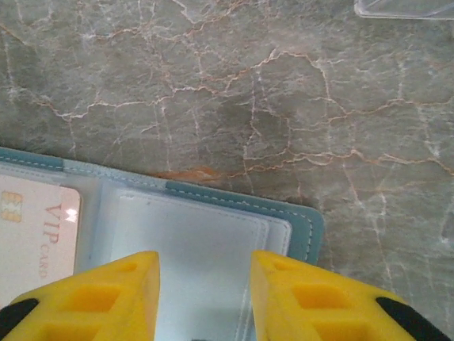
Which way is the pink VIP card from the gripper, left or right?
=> left
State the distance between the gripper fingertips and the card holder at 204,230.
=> approximately 26 millimeters
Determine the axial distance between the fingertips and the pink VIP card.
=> approximately 25 millimeters
